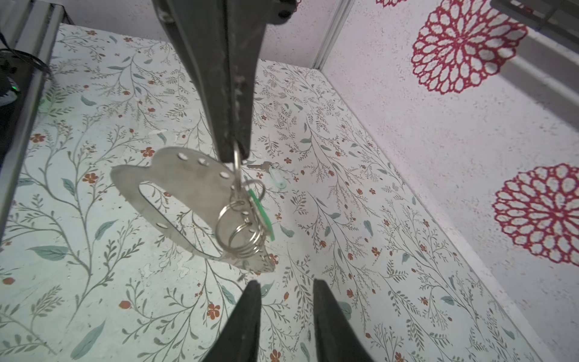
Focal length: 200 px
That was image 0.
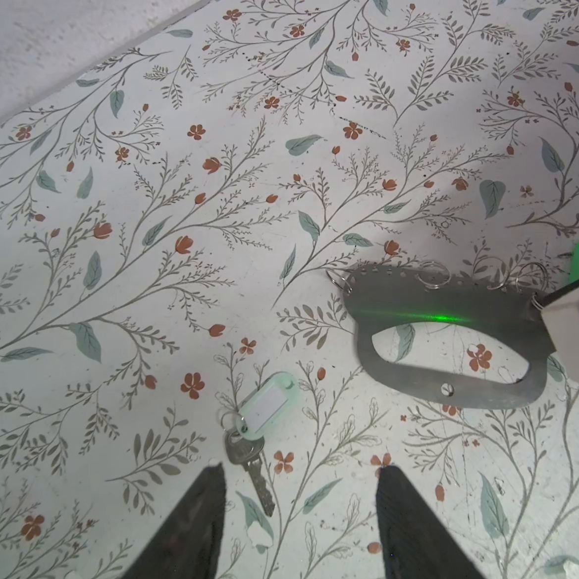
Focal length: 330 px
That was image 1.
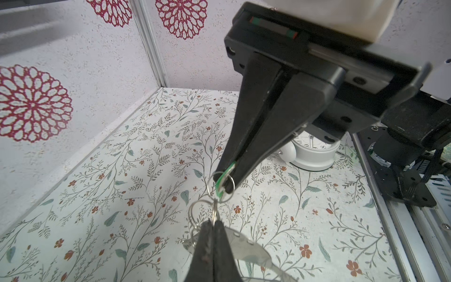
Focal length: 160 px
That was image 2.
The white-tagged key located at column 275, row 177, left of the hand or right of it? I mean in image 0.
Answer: Measured against the claw, the white-tagged key located at column 275, row 177 lies left.
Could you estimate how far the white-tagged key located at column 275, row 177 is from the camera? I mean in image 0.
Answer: As far as I can tell, the white-tagged key located at column 275, row 177 is 15.4 in from the camera.
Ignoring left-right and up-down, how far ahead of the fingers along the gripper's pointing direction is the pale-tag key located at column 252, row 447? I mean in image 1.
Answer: The remaining forward travel before the fingers are even with the pale-tag key located at column 252, row 447 is 3.6 in.
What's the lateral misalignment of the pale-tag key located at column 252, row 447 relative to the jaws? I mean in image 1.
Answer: The lateral offset of the pale-tag key located at column 252, row 447 from the gripper fingertips is 1.2 in to the left.
